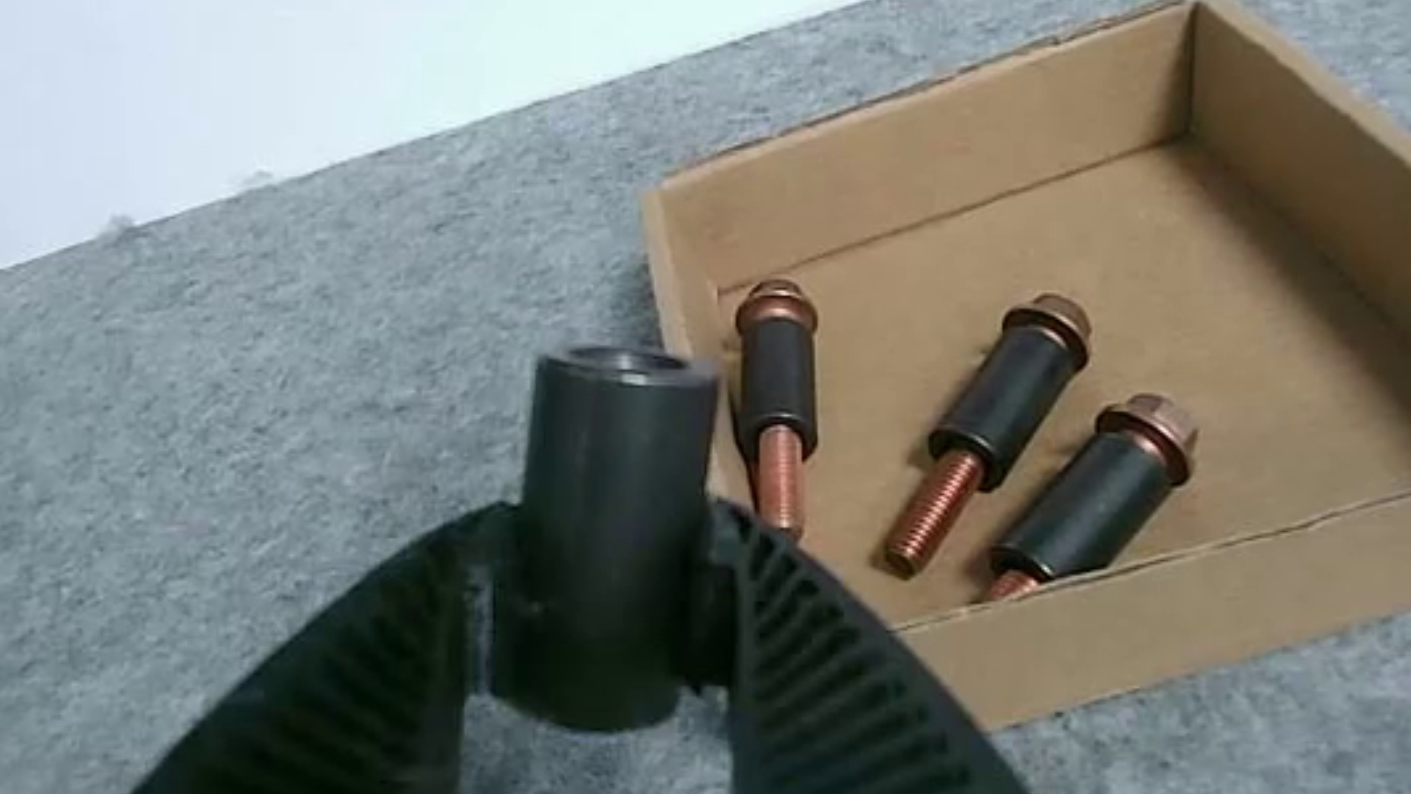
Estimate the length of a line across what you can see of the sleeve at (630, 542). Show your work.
True span ≈ 1.9 cm
Opposite edges: (516, 527), (696, 551)
Span in pixels = sqrt((696 - 516)^2 + (551 - 527)^2) = 182 px
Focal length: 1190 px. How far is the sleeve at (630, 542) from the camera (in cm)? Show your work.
Distance from the camera = focal length * true span / span in pixels = 1190 * 1.9 / 182 = 12.4 cm
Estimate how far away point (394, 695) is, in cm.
9.4
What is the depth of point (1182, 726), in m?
0.202
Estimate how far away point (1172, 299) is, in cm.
27.5
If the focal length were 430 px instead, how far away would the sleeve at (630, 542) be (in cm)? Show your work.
Distance from the camera = focal length * true span / span in pixels = 430 * 1.9 / 182 = 4.5 cm
